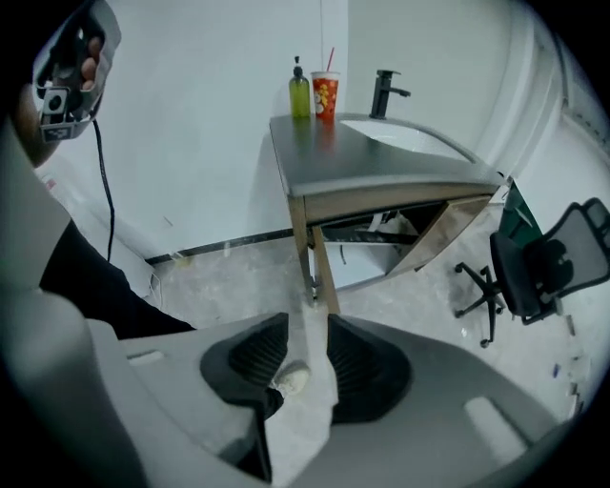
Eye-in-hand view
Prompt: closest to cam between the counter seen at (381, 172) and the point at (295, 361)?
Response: the counter seen at (381, 172)

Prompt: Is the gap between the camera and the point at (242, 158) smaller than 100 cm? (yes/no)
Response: yes

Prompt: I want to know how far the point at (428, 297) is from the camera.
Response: approximately 74.0 cm

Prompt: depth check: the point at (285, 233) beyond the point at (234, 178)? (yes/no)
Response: yes

